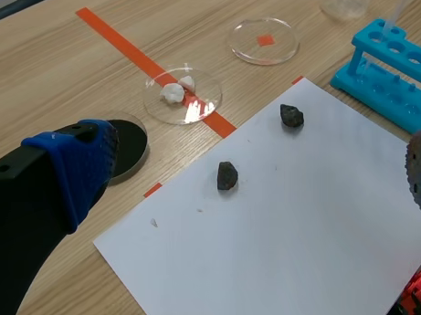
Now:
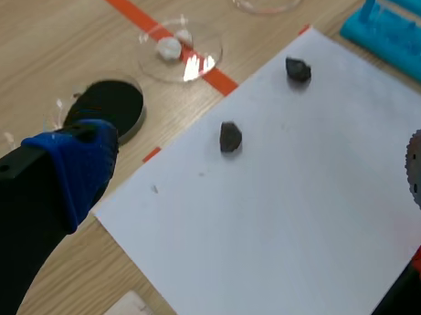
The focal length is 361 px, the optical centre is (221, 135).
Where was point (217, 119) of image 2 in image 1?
[215, 159]
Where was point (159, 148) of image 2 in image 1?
[160, 184]
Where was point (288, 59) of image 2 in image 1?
[282, 106]
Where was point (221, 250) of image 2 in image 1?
[215, 284]
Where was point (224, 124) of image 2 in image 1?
[221, 164]
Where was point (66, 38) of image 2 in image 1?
[78, 81]
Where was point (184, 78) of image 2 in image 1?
[185, 121]
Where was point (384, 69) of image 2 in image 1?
[372, 117]
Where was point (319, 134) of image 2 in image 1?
[310, 176]
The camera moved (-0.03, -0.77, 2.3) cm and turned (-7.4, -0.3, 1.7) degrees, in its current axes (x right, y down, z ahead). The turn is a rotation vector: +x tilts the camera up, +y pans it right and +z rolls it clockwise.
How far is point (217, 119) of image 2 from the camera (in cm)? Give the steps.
In image 1: (215, 159)
Lens distortion: small
Without the rotation = (215, 159) rotated by (7.4, 0.3, -1.7) degrees = (217, 112)
Parallax in y = 112 - 119 = -7 px, too small to triangulate
Depth: about 34.3 cm
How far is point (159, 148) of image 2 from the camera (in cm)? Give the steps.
In image 1: (160, 184)
Lens distortion: small
Without the rotation = (160, 184) rotated by (7.4, 0.3, -1.7) degrees = (163, 139)
Parallax in y = 139 - 148 = -9 px, too small to triangulate
Depth: about 33.0 cm
